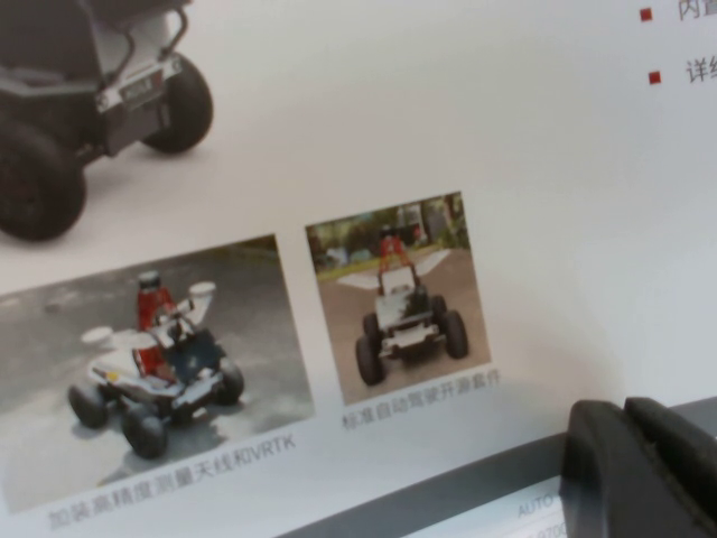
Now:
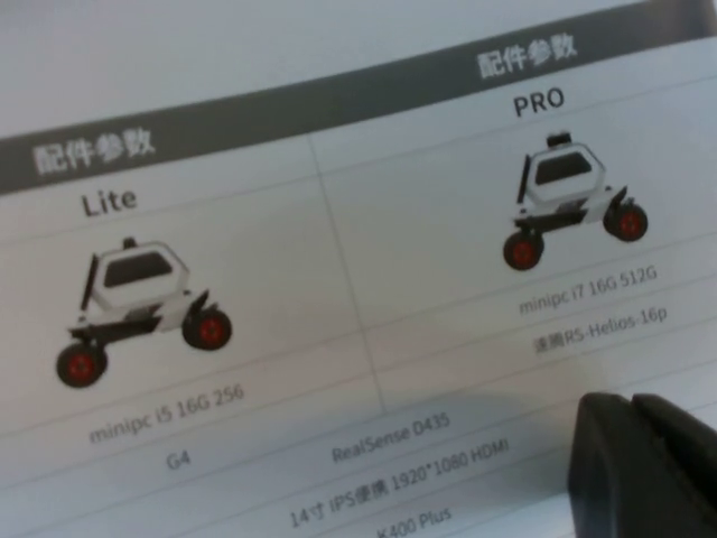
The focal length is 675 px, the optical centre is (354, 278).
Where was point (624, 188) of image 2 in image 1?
out of view
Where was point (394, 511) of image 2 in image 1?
out of view
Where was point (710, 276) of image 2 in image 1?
out of view
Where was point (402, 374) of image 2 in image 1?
out of view
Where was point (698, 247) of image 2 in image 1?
out of view
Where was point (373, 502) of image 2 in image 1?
out of view
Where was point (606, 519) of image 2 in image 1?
on the gripper
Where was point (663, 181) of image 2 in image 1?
out of view
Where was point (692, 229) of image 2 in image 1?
out of view
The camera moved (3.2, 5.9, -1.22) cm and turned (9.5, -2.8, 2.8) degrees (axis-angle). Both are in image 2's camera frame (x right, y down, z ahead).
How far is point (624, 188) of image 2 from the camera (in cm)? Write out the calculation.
Match in image 1: out of view, so can't triangulate
Depth by eye ≈ 12.9 cm
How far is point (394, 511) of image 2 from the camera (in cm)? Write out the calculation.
Match in image 1: out of view, so can't triangulate
Depth by eye ≈ 11.6 cm
